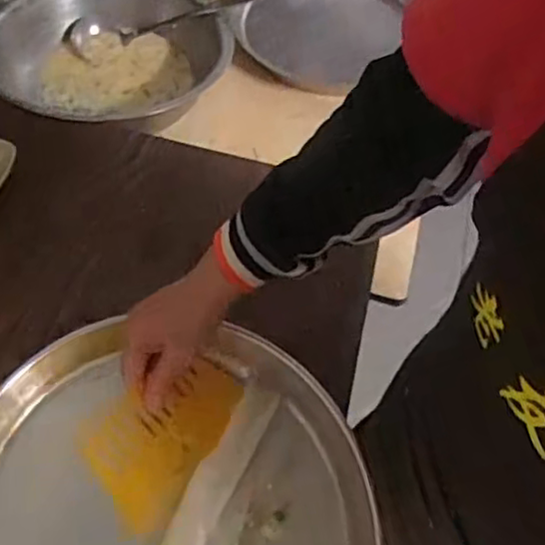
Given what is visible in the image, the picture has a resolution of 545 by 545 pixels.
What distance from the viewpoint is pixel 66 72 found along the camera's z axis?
0.95 metres

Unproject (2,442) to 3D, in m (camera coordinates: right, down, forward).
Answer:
(-0.240, 0.151, 0.575)

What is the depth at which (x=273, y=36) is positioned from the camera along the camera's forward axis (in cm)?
103.3

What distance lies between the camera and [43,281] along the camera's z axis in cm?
67.9

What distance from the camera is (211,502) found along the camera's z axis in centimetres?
58.1

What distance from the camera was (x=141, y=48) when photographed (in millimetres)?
1006

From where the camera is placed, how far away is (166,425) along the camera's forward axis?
1.893 ft

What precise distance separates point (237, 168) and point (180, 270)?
140 mm

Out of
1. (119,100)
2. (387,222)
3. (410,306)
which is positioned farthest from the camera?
(119,100)

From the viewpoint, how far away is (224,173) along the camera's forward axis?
2.500ft

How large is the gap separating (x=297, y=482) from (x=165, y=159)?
1.228 feet

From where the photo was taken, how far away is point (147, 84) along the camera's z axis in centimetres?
94.2

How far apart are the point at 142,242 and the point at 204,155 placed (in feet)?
0.43

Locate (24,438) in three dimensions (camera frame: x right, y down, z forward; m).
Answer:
(-0.223, 0.149, 0.583)

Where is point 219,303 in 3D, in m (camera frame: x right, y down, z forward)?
(-0.044, 0.024, 0.533)

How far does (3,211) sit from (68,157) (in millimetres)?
99

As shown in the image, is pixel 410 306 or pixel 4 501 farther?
pixel 410 306

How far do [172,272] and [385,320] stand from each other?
0.30 m

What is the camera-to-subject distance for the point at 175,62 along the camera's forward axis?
959mm

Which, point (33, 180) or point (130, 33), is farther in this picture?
point (130, 33)

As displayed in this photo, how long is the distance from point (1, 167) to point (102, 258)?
0.15 metres

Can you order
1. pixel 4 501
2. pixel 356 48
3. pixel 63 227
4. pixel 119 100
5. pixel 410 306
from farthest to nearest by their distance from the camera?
pixel 356 48
pixel 119 100
pixel 410 306
pixel 63 227
pixel 4 501
